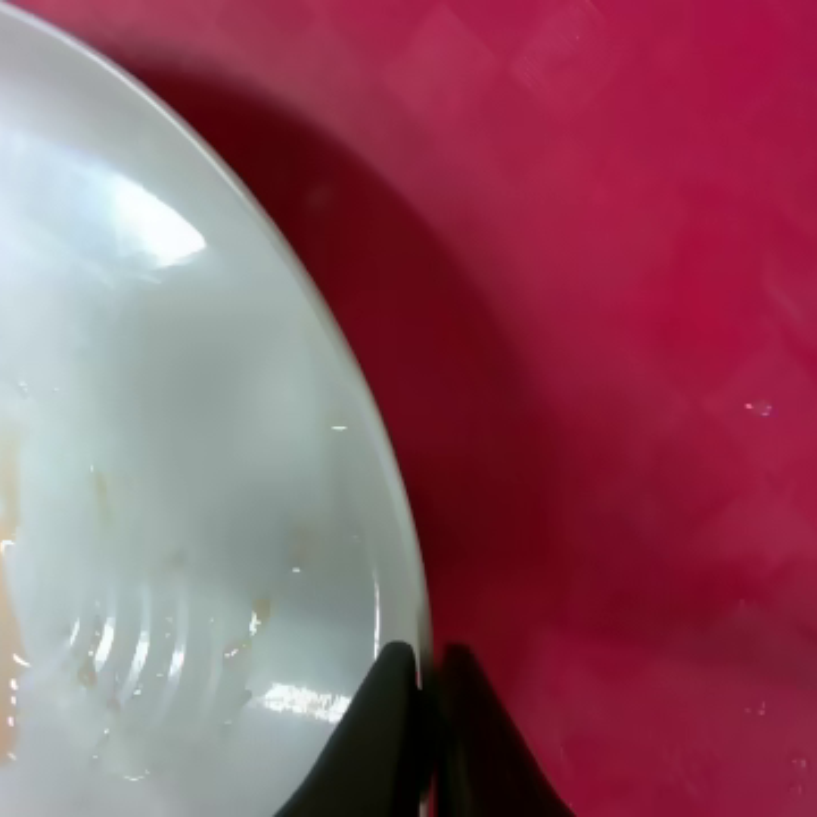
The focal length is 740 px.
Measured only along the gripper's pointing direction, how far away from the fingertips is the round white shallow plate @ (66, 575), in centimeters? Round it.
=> Roughly 3 centimeters
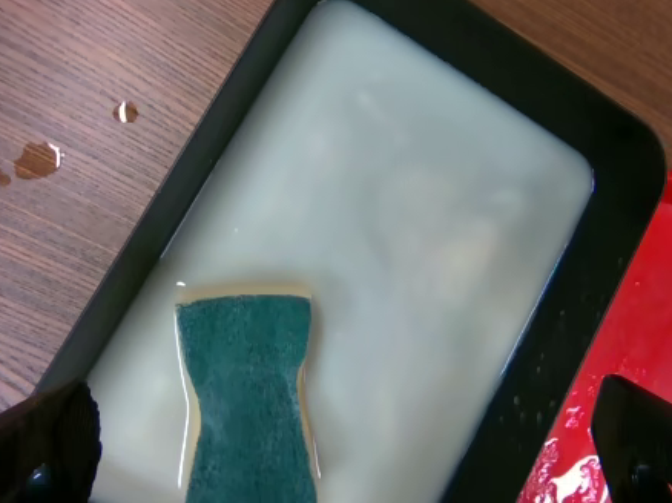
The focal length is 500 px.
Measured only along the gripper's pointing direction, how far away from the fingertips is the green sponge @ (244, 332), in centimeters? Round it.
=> Roughly 9 centimeters
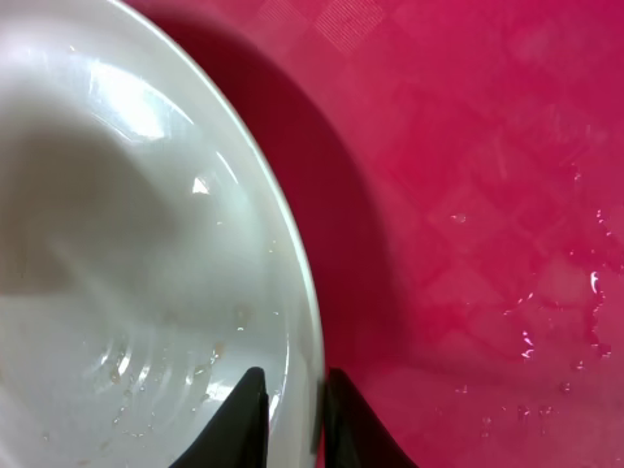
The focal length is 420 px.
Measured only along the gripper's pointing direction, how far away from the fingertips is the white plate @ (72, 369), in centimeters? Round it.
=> Roughly 3 centimeters
